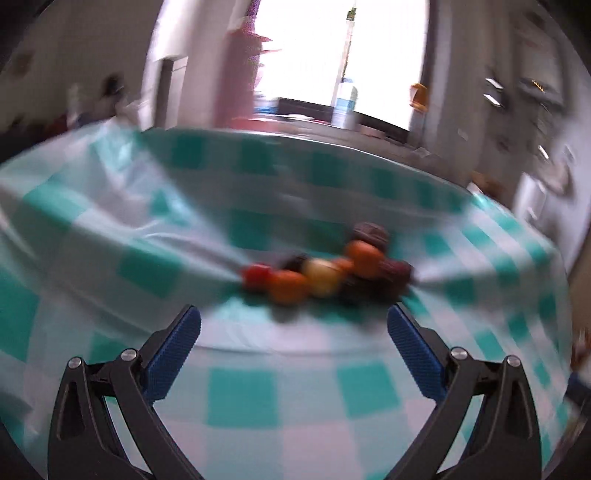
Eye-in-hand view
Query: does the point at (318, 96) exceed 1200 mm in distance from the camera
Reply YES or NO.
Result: NO
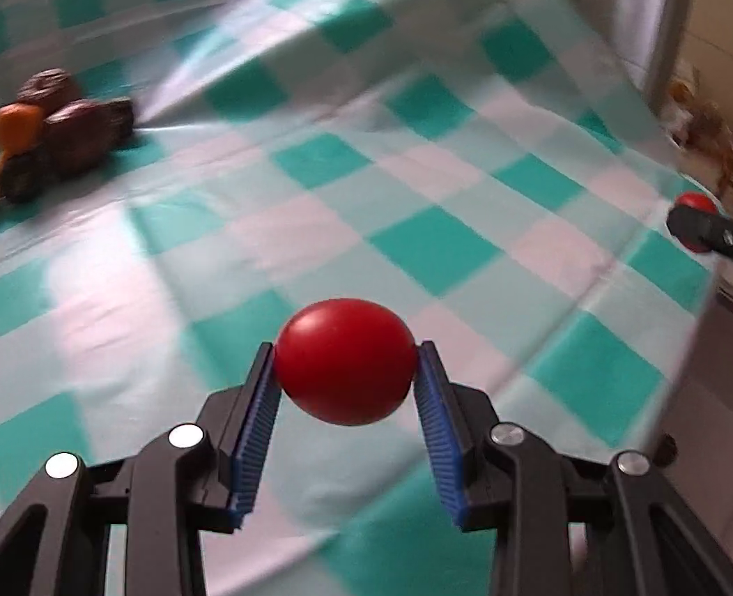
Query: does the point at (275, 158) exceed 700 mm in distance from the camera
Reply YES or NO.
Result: NO
